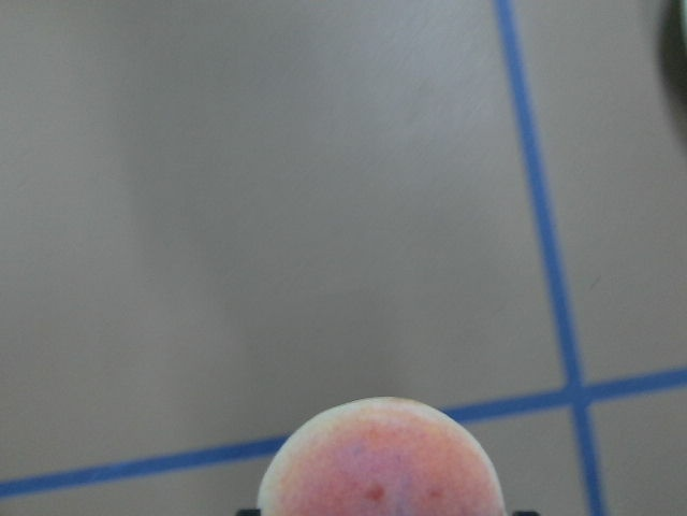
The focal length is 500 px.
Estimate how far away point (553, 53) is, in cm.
29.4
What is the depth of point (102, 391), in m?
0.313
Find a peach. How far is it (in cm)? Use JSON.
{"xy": [376, 456], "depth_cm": 19.3}
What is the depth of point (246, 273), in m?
0.307
